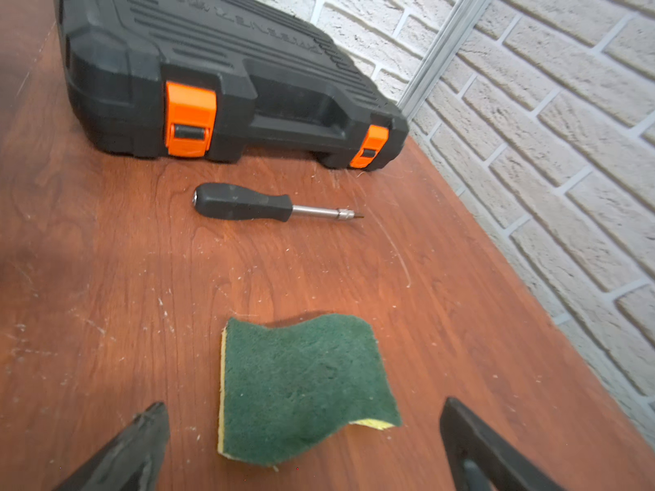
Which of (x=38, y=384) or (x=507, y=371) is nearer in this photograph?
(x=38, y=384)

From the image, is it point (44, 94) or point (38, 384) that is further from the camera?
point (44, 94)

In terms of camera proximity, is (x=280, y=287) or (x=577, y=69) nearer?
(x=280, y=287)

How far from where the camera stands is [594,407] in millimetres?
333

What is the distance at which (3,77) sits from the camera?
218 mm

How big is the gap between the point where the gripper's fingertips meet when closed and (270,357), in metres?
0.07

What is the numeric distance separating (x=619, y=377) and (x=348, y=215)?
1.351 ft

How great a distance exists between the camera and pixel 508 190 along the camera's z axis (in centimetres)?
49.8

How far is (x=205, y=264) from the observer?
0.20 m

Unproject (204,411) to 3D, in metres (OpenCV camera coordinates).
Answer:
(-0.068, 0.087, 0.146)

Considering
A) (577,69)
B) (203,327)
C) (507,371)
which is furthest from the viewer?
(577,69)

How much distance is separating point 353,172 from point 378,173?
0.06 meters

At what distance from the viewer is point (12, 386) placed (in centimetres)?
11.6

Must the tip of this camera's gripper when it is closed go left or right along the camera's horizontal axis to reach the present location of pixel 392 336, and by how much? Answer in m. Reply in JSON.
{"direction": "right", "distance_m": 0.064}

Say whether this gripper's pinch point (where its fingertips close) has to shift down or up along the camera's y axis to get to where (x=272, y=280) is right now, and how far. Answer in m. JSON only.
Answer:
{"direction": "up", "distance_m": 0.026}

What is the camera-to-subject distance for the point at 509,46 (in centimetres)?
50.5

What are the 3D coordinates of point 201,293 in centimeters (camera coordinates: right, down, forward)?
(-8.9, 3.2, 18.7)

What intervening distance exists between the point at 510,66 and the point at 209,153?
527mm

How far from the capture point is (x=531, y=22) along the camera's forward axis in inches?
18.92

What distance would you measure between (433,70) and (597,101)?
293 millimetres

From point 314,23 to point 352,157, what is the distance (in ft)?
0.99

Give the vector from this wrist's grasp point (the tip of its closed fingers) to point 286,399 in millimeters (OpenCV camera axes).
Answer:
(-16, 28, 58)

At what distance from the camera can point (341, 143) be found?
330 millimetres

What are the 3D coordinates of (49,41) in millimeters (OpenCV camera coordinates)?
(-290, -200, 272)

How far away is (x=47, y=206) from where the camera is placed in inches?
6.77

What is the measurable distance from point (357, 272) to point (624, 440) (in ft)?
1.13

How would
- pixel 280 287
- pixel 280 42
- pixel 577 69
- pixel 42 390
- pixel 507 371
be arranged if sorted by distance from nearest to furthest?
pixel 42 390 → pixel 280 287 → pixel 507 371 → pixel 280 42 → pixel 577 69
